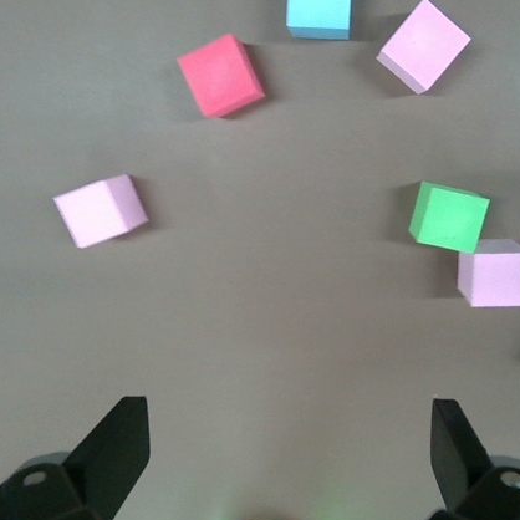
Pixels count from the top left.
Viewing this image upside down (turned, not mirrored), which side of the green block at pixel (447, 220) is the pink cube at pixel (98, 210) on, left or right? Right
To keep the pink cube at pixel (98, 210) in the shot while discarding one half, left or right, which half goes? Right
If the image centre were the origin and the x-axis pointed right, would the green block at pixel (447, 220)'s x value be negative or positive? Positive
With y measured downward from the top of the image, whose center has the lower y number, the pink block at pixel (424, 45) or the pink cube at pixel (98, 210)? The pink block
